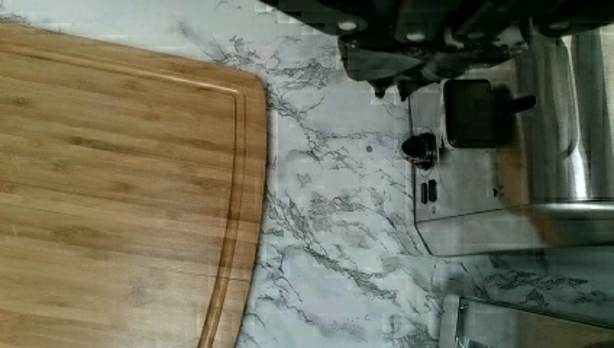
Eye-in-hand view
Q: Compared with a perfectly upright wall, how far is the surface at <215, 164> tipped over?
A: 89 deg
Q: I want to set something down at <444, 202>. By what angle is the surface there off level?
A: 89 deg
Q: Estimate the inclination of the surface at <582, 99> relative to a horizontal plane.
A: 15 deg
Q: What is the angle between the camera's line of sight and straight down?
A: 12 deg
